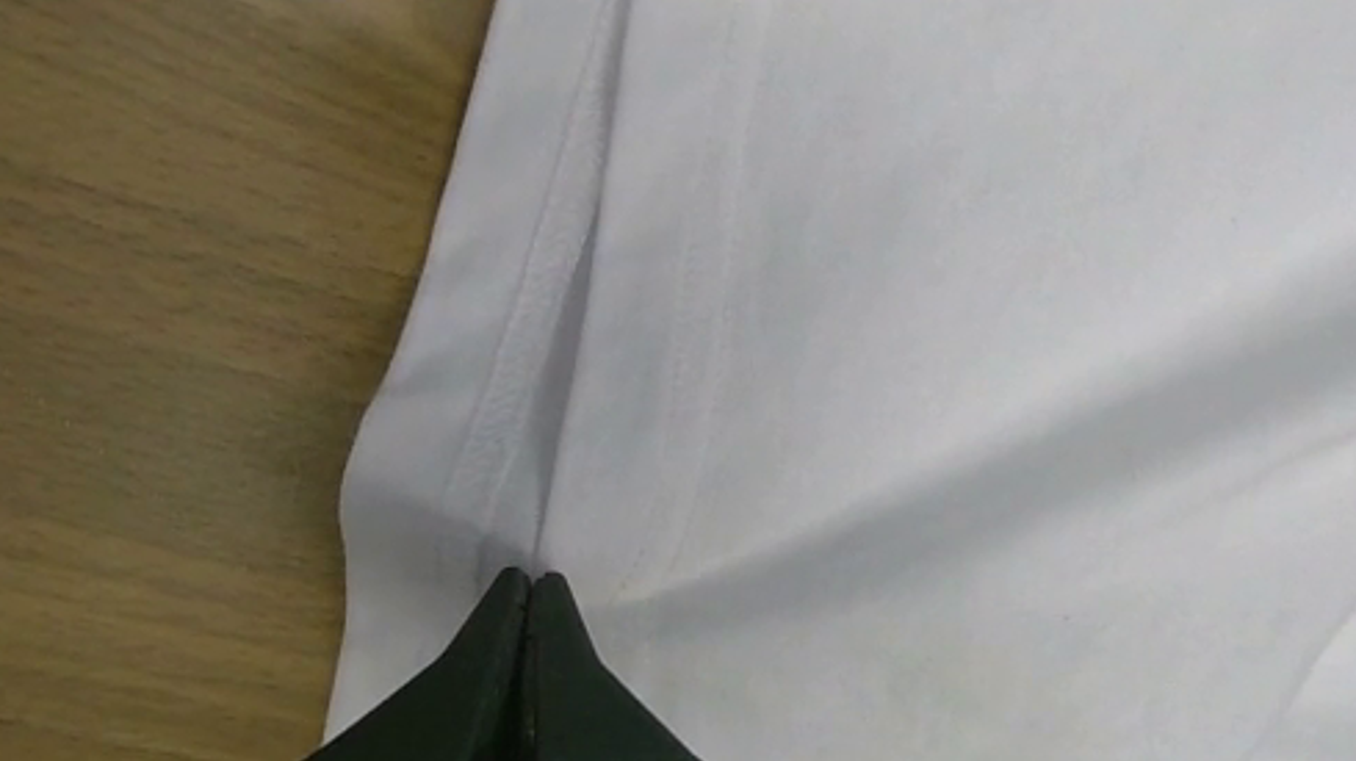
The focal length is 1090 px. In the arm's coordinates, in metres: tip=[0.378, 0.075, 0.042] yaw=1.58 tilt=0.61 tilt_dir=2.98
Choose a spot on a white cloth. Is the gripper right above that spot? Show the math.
White cloth: pixel (933, 305)
Where the gripper would land: (517, 541)
Error right in the picture: about 0.064 m
Error up in the picture: about 0.036 m
Picture right, in the arm's axes = (cos(yaw), sin(yaw)) = (cos(1.58), sin(1.58)) = (-0.009, 1.000)
Picture up, in the arm's axes = (-sin(yaw), cos(yaw)) = (-1.000, -0.009)
Move = error right * picture right + error up * picture up = 0.064 * (-0.009, 1.000) + 0.036 * (-1.000, -0.009) = (-0.037, 0.064) m
New position = tip + move = (0.378, 0.075) + (-0.037, 0.064) = (0.341, 0.139) m
Distance to move = sqrt((-0.037)^2 + 0.064^2) = 0.074 m
Lined up (within 0.02 m)? 0.074 >= 0.02, so no
